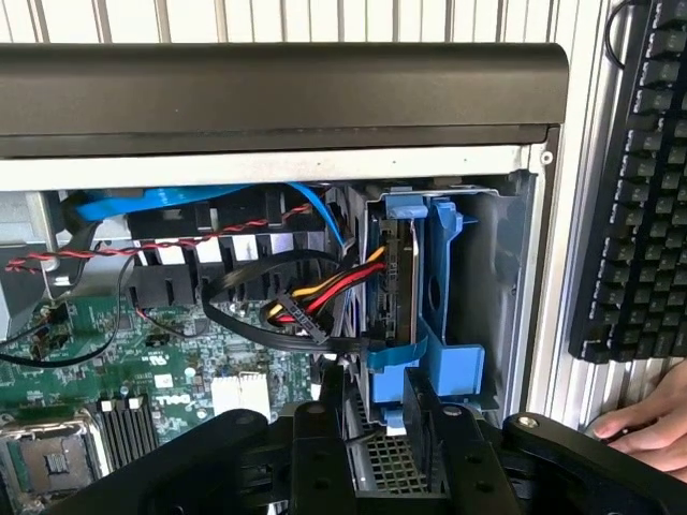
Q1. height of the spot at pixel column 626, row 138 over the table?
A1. around 2.5 cm

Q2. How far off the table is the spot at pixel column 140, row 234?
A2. around 10.6 cm

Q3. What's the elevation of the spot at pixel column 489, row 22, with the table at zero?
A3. around 0.0 cm

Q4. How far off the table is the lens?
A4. around 33.0 cm

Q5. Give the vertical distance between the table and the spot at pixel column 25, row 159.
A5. around 17.0 cm

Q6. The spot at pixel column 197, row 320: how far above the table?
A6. around 2.4 cm

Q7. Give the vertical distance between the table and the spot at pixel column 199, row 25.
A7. around 0.0 cm

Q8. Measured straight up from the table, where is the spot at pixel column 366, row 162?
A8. around 17.2 cm

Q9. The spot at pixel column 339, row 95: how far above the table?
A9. around 17.3 cm

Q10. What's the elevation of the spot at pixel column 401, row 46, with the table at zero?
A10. around 16.7 cm

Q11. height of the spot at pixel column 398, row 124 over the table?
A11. around 17.3 cm

